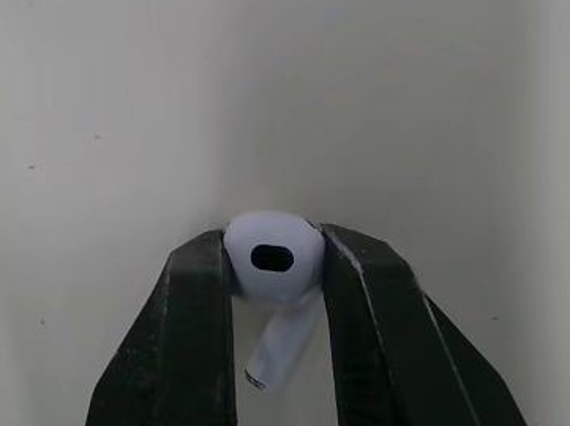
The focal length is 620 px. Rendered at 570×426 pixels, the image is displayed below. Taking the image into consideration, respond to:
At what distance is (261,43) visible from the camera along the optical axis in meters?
0.095

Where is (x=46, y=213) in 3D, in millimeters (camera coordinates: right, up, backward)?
(-40, 0, -100)

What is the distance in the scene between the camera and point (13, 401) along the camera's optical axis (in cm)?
11.1

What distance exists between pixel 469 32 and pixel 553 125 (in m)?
0.022

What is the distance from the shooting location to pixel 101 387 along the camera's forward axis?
2.64 inches

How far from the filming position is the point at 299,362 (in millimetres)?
109

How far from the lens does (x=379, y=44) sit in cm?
9.7

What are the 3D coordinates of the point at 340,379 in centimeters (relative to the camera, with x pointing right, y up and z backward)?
(0.7, -2.2, -8.4)

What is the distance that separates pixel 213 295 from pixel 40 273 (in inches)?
1.76

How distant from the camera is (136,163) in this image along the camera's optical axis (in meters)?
0.099

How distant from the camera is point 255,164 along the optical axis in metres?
0.101

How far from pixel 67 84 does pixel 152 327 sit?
44 mm

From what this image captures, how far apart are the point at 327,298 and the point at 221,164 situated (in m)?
0.027

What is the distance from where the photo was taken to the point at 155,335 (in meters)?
0.071

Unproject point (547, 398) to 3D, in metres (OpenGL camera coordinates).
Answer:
(0.050, -0.036, -0.125)

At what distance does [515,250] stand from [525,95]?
2.7 centimetres

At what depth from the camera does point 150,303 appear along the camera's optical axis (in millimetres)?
77

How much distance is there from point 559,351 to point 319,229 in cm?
5.4
